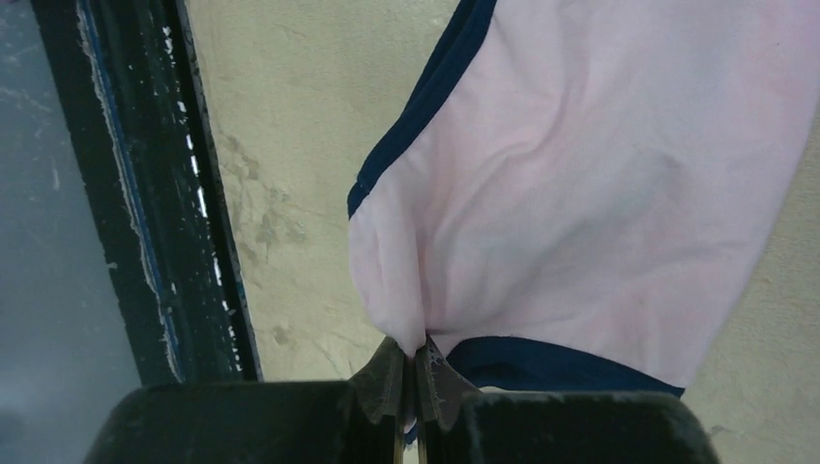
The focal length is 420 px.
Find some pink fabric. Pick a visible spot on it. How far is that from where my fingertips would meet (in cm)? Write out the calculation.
Where the fingertips would meet: pixel (410, 340), depth ≈ 14.6 cm
Pink fabric: pixel (562, 224), depth ≈ 14.8 cm
Ahead = object depth - fingertip depth = 14.8 - 14.6 = 0.2 cm
Right of the fingertips ≈ 5.4 cm
Down from the fingertips ≈ -4.0 cm
Straight-line distance = sqrt(ahead^2 + right^2 + down^2) = sqrt(0.2^2 + 5.4^2 + (-4.0)^2) = 6.7 cm
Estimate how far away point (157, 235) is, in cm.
28.1
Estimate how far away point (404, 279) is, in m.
0.13
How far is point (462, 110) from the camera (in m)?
0.14
